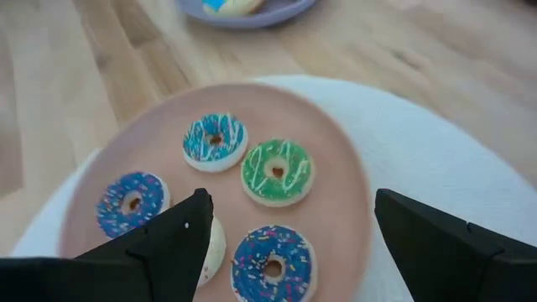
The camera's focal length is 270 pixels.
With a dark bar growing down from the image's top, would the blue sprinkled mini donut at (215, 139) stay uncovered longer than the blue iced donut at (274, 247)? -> no
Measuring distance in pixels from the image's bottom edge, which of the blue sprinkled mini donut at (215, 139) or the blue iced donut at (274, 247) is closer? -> the blue iced donut
